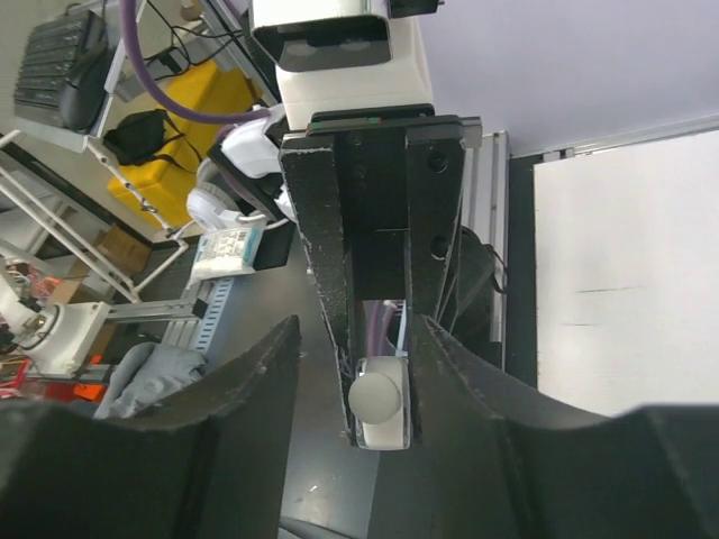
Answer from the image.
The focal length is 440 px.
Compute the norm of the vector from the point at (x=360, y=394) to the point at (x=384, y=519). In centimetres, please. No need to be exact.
about 38 cm

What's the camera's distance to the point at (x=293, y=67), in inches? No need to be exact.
about 6 in

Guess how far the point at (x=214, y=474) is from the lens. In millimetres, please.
about 63 mm

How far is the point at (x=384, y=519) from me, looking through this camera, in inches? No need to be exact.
about 18 in

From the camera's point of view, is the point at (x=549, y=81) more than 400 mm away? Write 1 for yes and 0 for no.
1

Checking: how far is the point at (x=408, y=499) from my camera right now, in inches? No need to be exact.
about 18 in

